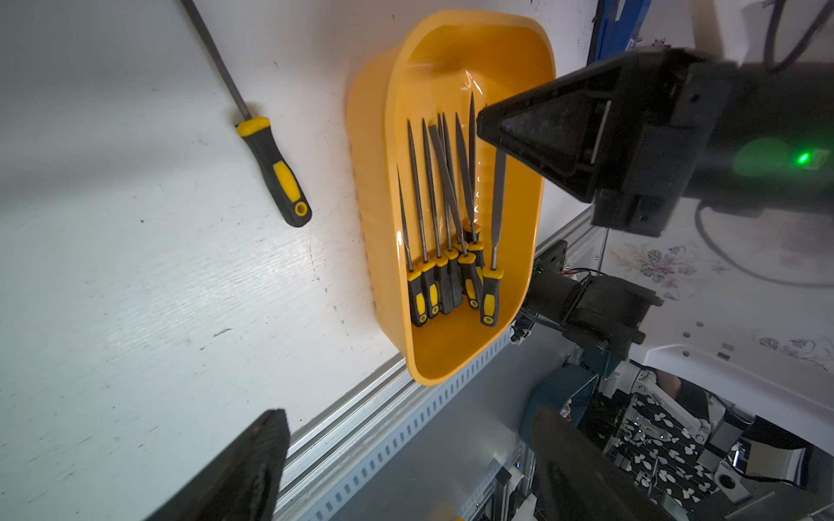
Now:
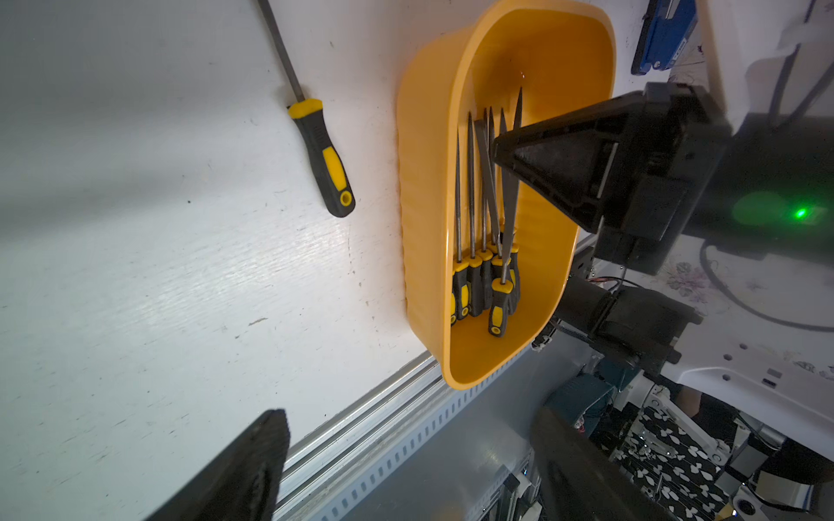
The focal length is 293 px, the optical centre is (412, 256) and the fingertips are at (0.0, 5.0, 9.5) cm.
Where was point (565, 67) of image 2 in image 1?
[511, 72]
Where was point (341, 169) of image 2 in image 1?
[294, 181]
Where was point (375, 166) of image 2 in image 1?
[331, 176]
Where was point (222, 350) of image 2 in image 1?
[187, 363]
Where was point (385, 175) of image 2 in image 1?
[342, 184]
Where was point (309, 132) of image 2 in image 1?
[258, 148]
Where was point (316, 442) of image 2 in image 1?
[294, 447]
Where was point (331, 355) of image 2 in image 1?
[302, 361]
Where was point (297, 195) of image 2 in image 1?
[253, 208]
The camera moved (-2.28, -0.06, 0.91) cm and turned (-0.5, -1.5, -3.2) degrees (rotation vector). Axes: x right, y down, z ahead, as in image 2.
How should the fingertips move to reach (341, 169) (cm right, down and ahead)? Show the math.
Same point in image 1: (294, 181)
Lens distortion: small
Corrected for the turn = (294, 181) rotated by (0.5, 1.5, 3.2) degrees = (307, 173)
Disparity in x = 307 - 341 = -34 px
Pixels from centre = 307 - 412 = -105 px
Depth = (focal length * move right - pixels from centre * move ahead) / disparity = (293 * (-2.28) - (-105) * 0.91) / (-34) = (-668.04 - (-95.55)) / (-34) = -572.49 / (-34) = 16.8 cm
Right of the camera ~ -4.1 cm
Down from the camera ~ -4.7 cm
Offset = (right, down, depth) - fingertips = (-4.1, -4.7, 16.8) - (0.0, 5.0, 9.5) = (-4.1, -9.7, 7.3) cm
Is that point where the fingertips would close? no
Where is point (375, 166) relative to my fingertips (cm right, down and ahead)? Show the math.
Same point in image 1: (331, 176)
Lens distortion: small
Corrected for the turn = (331, 176) rotated by (0.5, 1.5, 3.2) degrees = (344, 170)
Disparity in x = 344 - 375 = -31 px
Pixels from centre = 344 - 412 = -68 px
Depth = (focal length * move right - pixels from centre * move ahead) / disparity = (293 * (-2.28) - (-68) * 0.91) / (-31) = (-668.04 - (-61.88)) / (-31) = -606.16 / (-31) = 19.6 cm
Right of the camera ~ -2.5 cm
Down from the camera ~ -5.6 cm
Offset = (right, down, depth) - fingertips = (-2.5, -5.6, 19.6) - (0.0, 5.0, 9.5) = (-2.5, -10.6, 10.1) cm
Is that point where the fingertips would close? no
